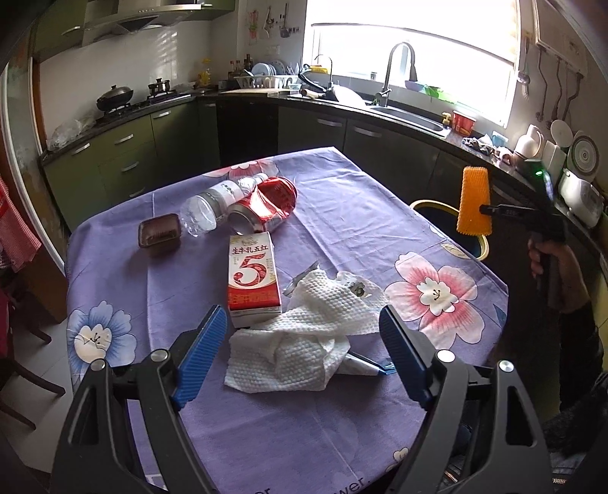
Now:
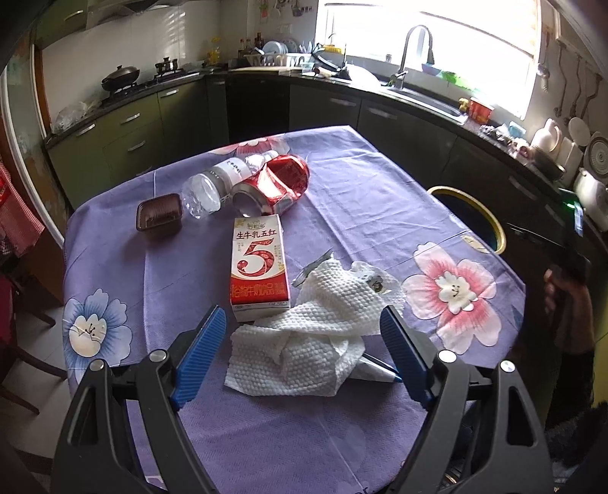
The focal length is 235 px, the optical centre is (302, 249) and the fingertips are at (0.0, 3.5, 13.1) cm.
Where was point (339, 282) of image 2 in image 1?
[324, 288]
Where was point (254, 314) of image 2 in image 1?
[249, 320]
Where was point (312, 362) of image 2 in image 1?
[303, 359]
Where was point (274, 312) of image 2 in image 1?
[267, 317]
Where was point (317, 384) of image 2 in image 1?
[308, 379]
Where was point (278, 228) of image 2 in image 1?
[269, 244]
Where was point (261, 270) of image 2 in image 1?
[255, 280]
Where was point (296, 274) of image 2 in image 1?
[286, 284]
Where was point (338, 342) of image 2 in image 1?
[325, 340]
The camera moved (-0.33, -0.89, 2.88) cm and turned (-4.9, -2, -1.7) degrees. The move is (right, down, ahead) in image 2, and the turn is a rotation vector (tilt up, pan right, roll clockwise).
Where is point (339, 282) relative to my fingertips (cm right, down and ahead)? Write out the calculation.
Match in image 1: (324, 288)
Lens distortion: too large to triangulate
Depth by eye ~ 20.8 cm
Right of the camera = (x - centre x) * depth / focal length = (339 - 302) * 20.8 / 235 = 3.3 cm
Down from the camera = (y - centre y) * depth / focal length = (282 - 249) * 20.8 / 235 = 2.9 cm
From the fingertips = (right, down, depth) - fingertips = (3.3, 2.9, 20.8) - (0.0, 3.5, 13.1) = (3.3, -0.6, 7.7) cm
Would closing now pinch that exact spot? no
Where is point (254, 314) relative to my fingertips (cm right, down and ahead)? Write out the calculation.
Match in image 1: (249, 320)
Lens distortion: small
Without the rotation = (249, 320) rotated by (4.9, 2, 1.7) degrees = (257, 297)
Parallax in y = 297 - 314 = -17 px
Pixels from centre = 297 - 249 = 48 px
Depth = (focal length * move down - pixels from centre * move ahead) / parallax = (235 * (-0.89) - 48 * 2.88) / (-17) = (-209.15 - 138.24) / (-17) = -347.39 / (-17) = 20.4 cm
Right of the camera ~ -4.3 cm
Down from the camera ~ 5.9 cm
From the fingertips = (right, down, depth) - fingertips = (-4.3, 5.9, 20.4) - (0.0, 3.5, 13.1) = (-4.3, 2.4, 7.3) cm
Would closing now pinch that exact spot? no
